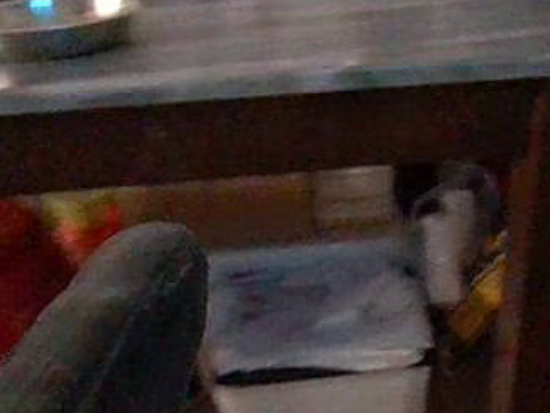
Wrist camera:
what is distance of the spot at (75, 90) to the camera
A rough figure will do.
20 inches.

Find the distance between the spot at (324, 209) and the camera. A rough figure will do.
44 inches.

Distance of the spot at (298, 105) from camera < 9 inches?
No.

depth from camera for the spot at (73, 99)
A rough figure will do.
20 inches.

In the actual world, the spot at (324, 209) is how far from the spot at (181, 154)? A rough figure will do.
23 inches.

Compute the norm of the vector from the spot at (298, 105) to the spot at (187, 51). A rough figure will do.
5 inches.

